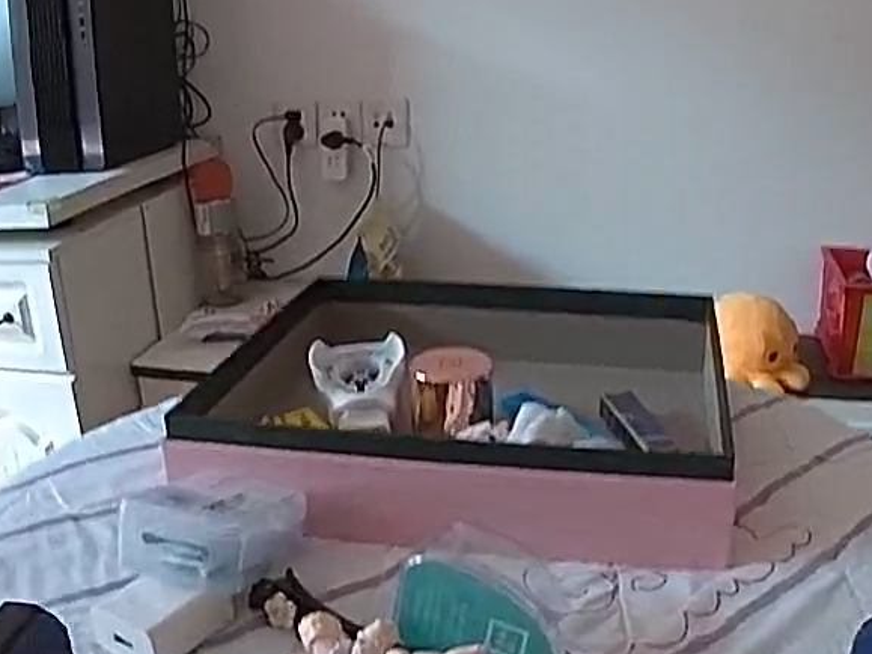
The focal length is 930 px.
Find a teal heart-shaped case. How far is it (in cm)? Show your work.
Position in the image: (473, 611)
Opposite edges: (392, 592), (554, 646)
Span in the image = √((554 − 392)² + (646 − 592)²) = 171 px
Actual span ≈ 6.6 cm
Depth = focal length × actual span ÷ span in the image = 930 × 6.6 ÷ 171 = 35.9 cm
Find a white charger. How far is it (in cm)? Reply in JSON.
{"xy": [164, 626], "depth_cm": 35.2}
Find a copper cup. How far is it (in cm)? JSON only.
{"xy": [446, 388], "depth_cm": 49.4}
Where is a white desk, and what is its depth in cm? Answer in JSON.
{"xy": [21, 226], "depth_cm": 120.7}
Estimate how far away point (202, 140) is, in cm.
162.2
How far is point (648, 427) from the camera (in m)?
0.51
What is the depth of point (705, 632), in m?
0.37
